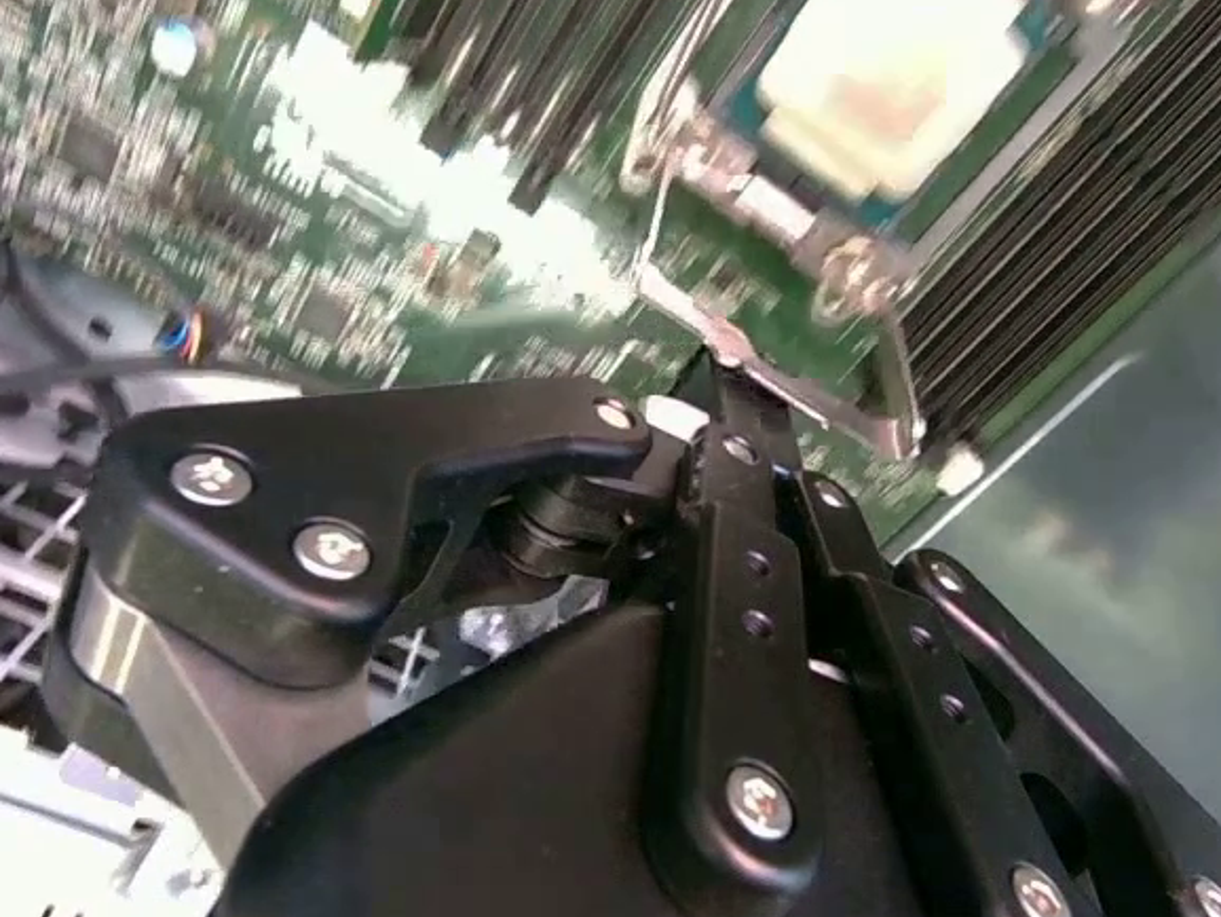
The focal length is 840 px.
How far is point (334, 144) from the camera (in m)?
0.182
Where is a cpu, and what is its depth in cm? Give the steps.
Position in the image: (898, 47)
Edge pixels: (810, 0), (975, 125)
Size in the image = sqrt((975 - 810)^2 + (125 - 0)^2) = 207 px
Real size ≈ 4.3 cm
Depth = focal length * real size / size in the image = 840 * 4.3 / 207 = 17.4 cm
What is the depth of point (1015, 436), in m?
0.221
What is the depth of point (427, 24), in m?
0.157
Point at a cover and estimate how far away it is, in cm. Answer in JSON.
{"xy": [786, 206], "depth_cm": 18.5}
